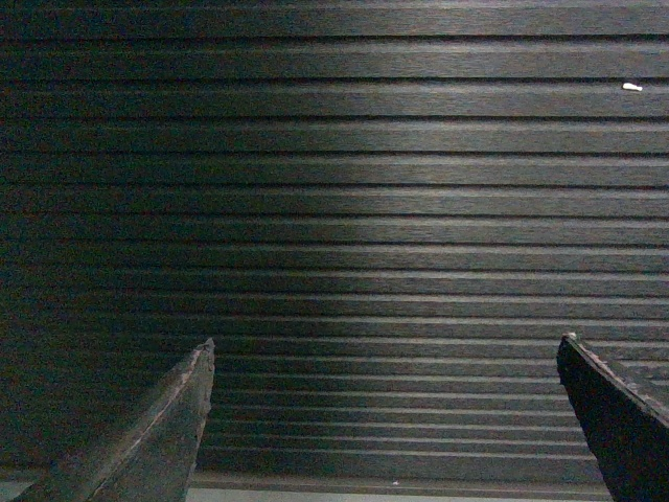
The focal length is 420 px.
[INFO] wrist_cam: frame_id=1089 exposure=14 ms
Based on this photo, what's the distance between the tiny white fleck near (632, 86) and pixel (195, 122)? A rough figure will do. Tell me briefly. About 28 cm apart.
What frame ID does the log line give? 1089
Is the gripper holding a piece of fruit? No, it's empty.
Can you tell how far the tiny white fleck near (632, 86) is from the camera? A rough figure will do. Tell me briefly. Depth: 26 cm.
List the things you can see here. Dark slatted surface, two gripper fingers, small white specks
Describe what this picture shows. Two worn, dark gripper fingers reach in from the bottom corners in front of a dark surface with horizontal slats, which is brighter on the right and has a small white speck near the upper right.
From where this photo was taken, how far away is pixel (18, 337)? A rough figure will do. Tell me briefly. Maybe 37 cm.
